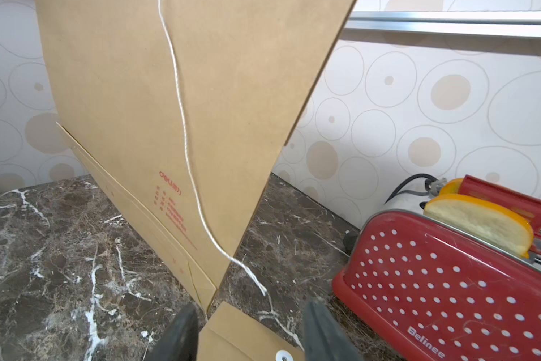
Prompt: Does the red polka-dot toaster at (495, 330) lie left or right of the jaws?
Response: Right, as far as I can tell.

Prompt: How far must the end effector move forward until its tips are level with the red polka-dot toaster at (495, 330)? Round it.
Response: That'd be 0.11 m.

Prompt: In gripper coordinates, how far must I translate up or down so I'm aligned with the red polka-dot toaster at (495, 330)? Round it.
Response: Go 0.17 m down.

